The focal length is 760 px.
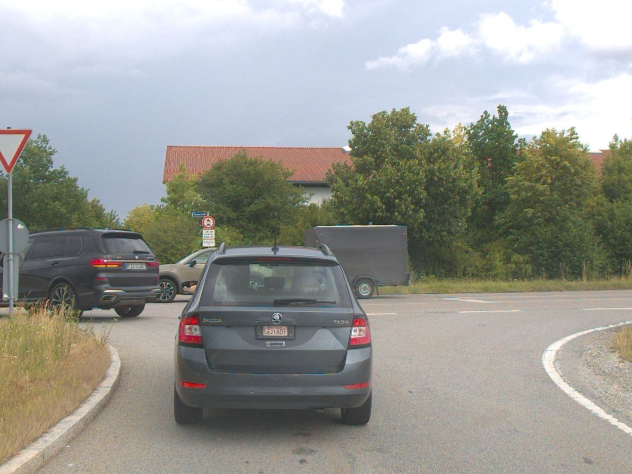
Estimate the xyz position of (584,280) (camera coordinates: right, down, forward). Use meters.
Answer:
(11.07, 1.69, 31.77)

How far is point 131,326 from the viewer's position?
1433 cm

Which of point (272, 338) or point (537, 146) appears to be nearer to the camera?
point (272, 338)

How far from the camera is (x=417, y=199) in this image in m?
35.8

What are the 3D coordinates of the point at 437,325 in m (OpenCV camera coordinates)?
(2.23, 1.56, 14.09)

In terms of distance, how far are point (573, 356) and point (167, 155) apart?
5282cm

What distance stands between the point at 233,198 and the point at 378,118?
10.3m

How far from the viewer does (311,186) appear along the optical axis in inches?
2111

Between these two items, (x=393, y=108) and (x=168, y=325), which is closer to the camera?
(x=168, y=325)

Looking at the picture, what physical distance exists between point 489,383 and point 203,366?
13.3ft

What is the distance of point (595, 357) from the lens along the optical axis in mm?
10392

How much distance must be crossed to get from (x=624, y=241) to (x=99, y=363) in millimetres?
34613

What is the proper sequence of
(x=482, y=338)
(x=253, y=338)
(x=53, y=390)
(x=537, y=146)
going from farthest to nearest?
1. (x=537, y=146)
2. (x=482, y=338)
3. (x=53, y=390)
4. (x=253, y=338)

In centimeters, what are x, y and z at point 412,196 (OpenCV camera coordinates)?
(451, -179, 3563)

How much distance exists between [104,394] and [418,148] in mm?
30559

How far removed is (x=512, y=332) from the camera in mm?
12850

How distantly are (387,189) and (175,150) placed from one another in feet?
102

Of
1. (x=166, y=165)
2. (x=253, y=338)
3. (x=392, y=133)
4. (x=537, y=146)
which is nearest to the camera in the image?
(x=253, y=338)

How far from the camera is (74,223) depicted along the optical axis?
61246 mm

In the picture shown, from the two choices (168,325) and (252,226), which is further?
(252,226)

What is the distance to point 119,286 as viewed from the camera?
48.6 ft

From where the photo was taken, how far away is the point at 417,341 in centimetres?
1173

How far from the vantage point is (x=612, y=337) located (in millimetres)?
12289
